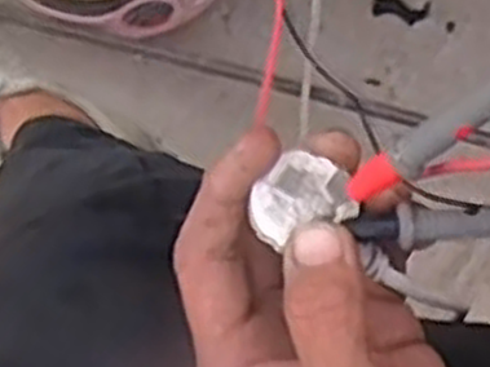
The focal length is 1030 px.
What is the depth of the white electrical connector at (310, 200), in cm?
33.5
